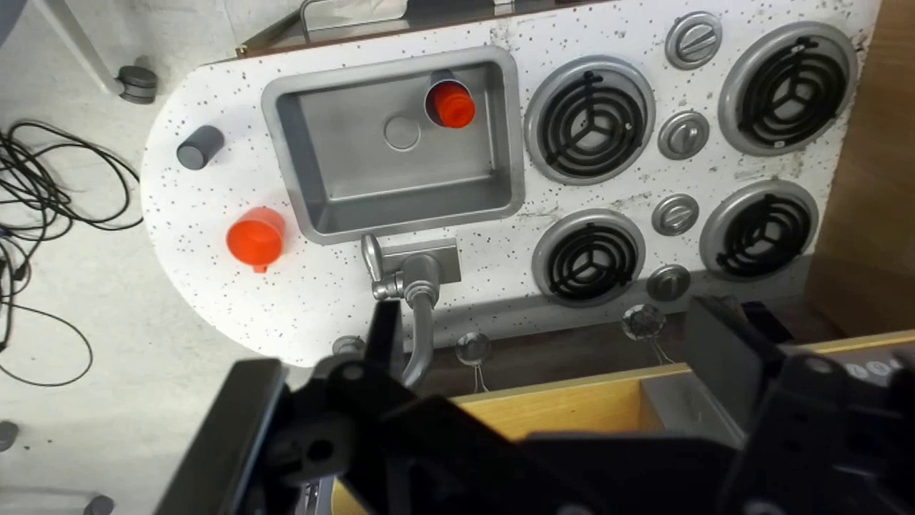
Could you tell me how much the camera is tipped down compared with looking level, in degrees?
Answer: 60°
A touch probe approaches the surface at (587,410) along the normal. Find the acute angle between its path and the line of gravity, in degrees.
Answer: 11°
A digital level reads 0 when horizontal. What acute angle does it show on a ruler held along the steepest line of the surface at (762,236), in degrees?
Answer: 4°
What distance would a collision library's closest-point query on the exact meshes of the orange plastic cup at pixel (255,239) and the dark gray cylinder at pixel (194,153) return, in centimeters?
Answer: 6.5 cm
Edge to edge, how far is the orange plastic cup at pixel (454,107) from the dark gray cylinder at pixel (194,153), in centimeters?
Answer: 20.4 cm
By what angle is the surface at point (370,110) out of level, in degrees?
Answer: 3°
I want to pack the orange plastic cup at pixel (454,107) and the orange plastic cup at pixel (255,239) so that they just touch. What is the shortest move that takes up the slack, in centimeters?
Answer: 19.8 cm
